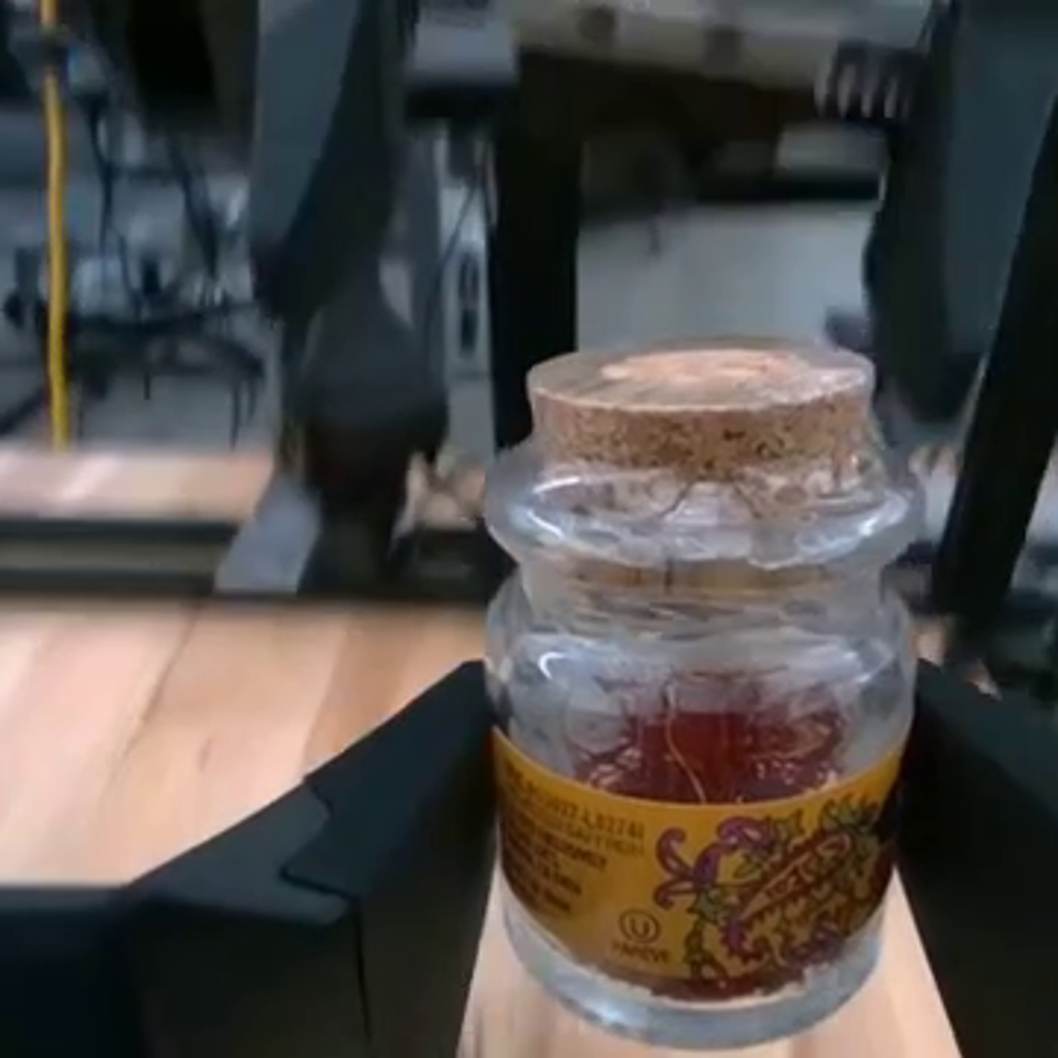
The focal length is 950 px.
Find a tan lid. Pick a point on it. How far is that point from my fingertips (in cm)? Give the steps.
Where the fingertips would meet: at (698, 704), depth ≈ 11.0 cm
Tan lid: at (703, 412), depth ≈ 7.0 cm
Forward = object depth − fingertip depth = 7.0 − 11.0 = -4.0 cm
Right of the fingertips ≈ -0.3 cm
Down from the fingertips ≈ -2.8 cm
Distance = √(forward² + right² + down²) = √((-4.0)² + (-0.3)² + (-2.8)²) = 4.9 cm
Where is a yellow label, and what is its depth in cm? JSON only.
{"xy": [697, 897], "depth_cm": 7.9}
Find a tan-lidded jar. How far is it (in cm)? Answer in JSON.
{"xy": [703, 509], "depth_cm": 7.2}
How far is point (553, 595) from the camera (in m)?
0.078
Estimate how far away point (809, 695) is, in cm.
7.5
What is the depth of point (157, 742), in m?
0.479
